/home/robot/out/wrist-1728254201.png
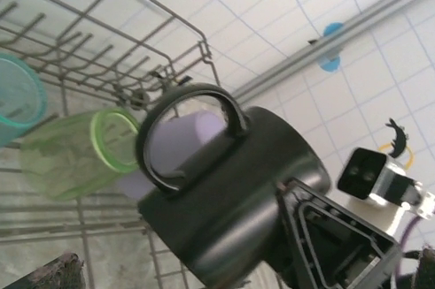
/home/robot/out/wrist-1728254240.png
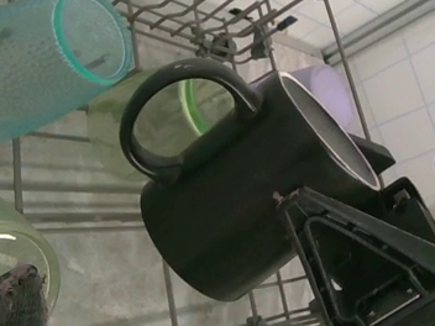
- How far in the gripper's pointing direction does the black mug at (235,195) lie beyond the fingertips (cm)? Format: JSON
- {"result_cm": 11.2}
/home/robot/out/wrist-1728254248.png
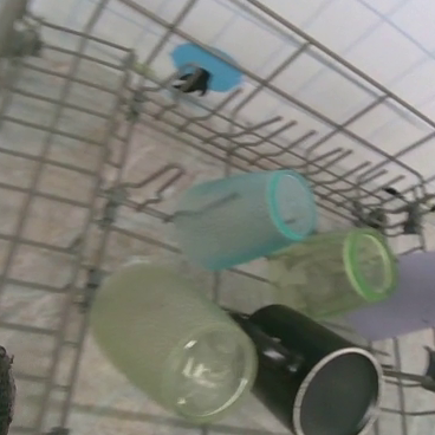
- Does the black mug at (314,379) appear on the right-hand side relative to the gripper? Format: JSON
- {"result": true}
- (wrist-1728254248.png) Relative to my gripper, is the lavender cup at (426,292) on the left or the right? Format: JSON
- {"result": "right"}
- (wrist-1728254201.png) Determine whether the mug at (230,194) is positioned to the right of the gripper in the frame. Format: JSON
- {"result": false}
